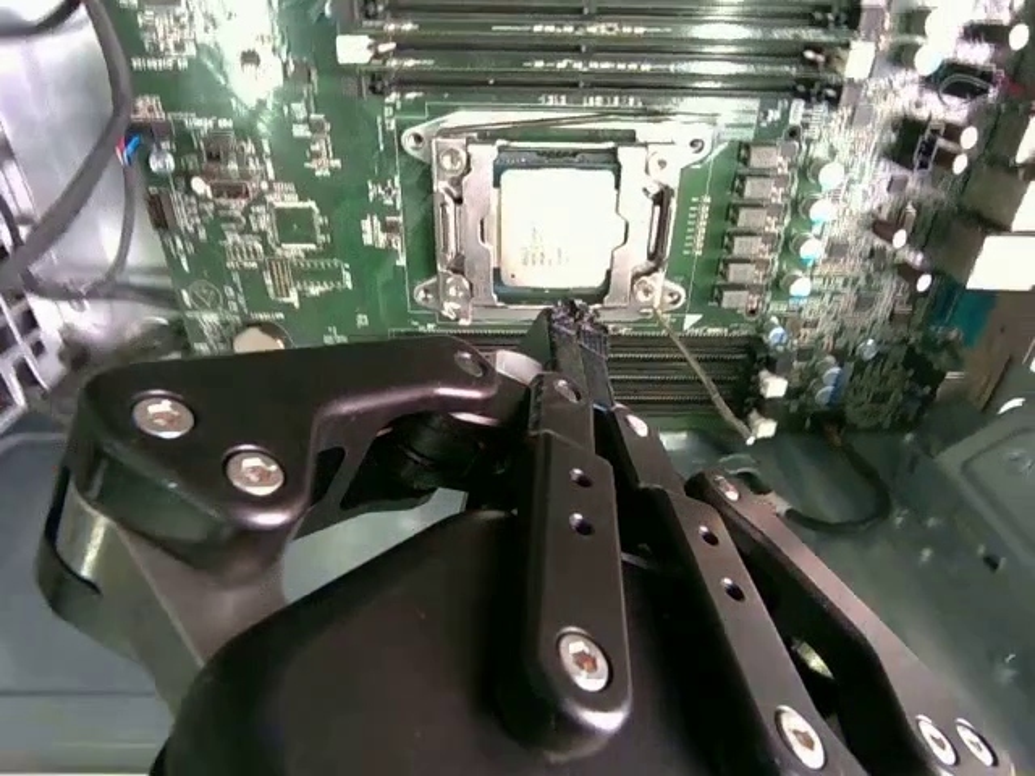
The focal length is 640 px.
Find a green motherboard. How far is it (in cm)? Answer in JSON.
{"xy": [372, 168], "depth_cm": 21.9}
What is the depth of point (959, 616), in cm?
19.8
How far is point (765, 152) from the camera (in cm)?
20.9
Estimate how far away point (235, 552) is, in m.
0.067
